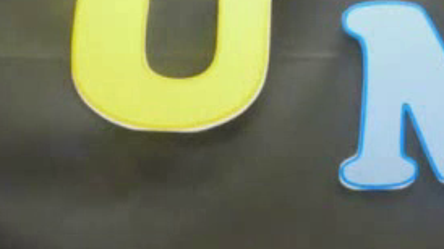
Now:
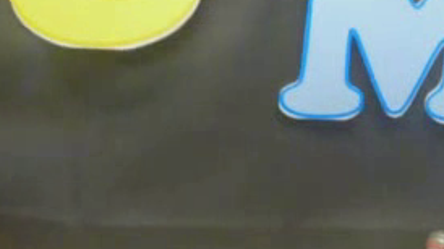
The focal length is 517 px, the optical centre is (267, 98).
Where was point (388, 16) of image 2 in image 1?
[437, 89]
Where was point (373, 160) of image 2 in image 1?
[428, 224]
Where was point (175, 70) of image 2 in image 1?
[239, 146]
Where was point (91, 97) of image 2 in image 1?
[159, 174]
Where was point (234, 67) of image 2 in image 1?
[294, 142]
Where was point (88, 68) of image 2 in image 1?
[154, 147]
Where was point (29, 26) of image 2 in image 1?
[96, 109]
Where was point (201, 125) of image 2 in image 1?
[268, 197]
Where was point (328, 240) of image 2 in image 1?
out of view
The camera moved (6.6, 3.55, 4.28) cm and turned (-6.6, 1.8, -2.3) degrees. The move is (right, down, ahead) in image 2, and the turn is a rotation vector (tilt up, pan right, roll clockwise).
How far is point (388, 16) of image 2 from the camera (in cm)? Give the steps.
Same point in image 1: (437, 89)
Lens distortion: too large to triangulate
Depth ≈ 70.2 cm
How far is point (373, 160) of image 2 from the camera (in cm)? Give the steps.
Same point in image 1: (428, 224)
Lens distortion: too large to triangulate
Depth ≈ 73.3 cm
